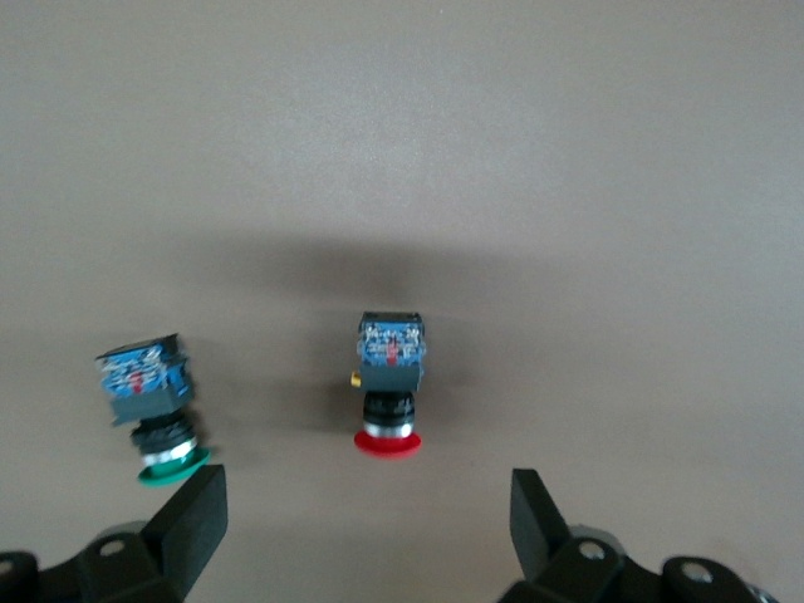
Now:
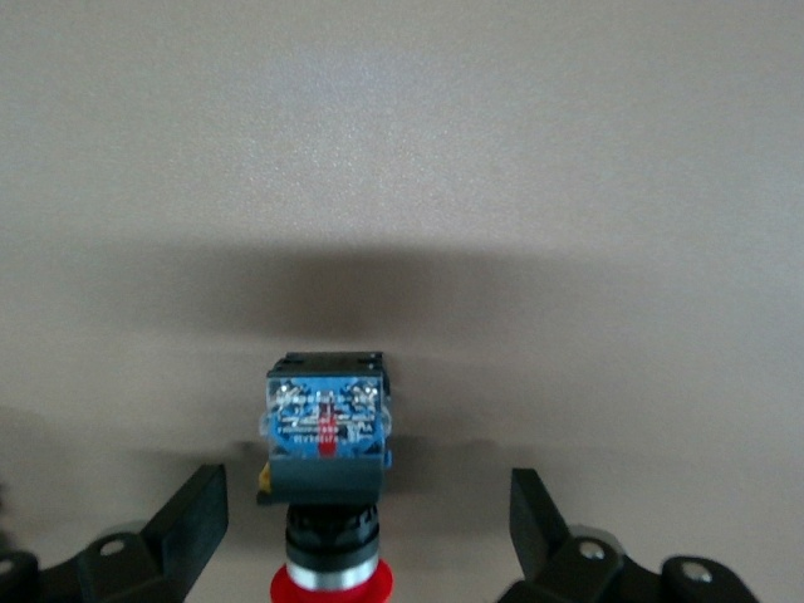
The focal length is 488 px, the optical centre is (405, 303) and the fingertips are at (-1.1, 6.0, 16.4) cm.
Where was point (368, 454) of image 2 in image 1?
[412, 365]
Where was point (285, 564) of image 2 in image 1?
[362, 425]
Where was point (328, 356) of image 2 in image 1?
[390, 313]
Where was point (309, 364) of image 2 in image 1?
[381, 316]
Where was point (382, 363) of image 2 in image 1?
[419, 318]
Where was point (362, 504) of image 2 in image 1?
[407, 392]
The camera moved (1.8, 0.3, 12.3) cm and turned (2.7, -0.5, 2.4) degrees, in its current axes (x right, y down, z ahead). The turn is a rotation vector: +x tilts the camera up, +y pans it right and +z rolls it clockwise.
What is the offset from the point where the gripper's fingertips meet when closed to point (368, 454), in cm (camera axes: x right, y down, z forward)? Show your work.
In image 1: (412, 365)
Lens distortion: small
Without the rotation = (412, 365) rotated by (-2.7, 0.5, -2.4) degrees = (419, 388)
Shift in y = 388 - 454 = -66 px
Pixels from centre = 388 - 303 = 85 px
Depth = (focal length · move down - pixels from centre · move ahead) / shift = (488 · 0.3 - 85 · 12.3) / (-66) = (146.4 - 1045.5) / (-66) = -899.1 / (-66) = 13.6 cm
Right of the camera = (x - centre x) · depth / focal length = (368 - 405) · 13.6 / 488 = -1.0 cm
Down from the camera = (y - centre y) · depth / focal length = (454 - 303) · 13.6 / 488 = 4.2 cm
Offset = (right, down, depth) - fingertips = (-1.0, 4.2, 13.6) - (-1.1, 6.0, 16.4) = (0.1, -1.8, -2.8) cm
If I closed now, would that point be between the fingertips? no
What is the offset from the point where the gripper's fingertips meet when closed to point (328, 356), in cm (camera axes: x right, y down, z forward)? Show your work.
In image 1: (390, 313)
Lens distortion: small
Without the rotation = (390, 313) rotated by (-2.7, 0.5, -2.4) degrees = (395, 337)
Shift in x = 395 - 328 = 67 px
Pixels from centre = 395 - 405 = -10 px
Depth = (focal length · move right - pixels from centre · move ahead) / shift = (488 · 1.8 - (-10) · 12.3) / 67 = (878.4 - (-123)) / 67 = 1001.4 / 67 = 14.9 cm
Right of the camera = (x - centre x) · depth / focal length = (328 - 405) · 14.9 / 488 = -2.4 cm
Down from the camera = (y - centre y) · depth / focal length = (356 - 303) · 14.9 / 488 = 1.6 cm
Offset = (right, down, depth) - fingertips = (-2.4, 1.6, 14.9) - (-1.1, 6.0, 16.4) = (-1.3, -4.4, -1.5) cm
If I closed now, would that point be between the fingertips? no
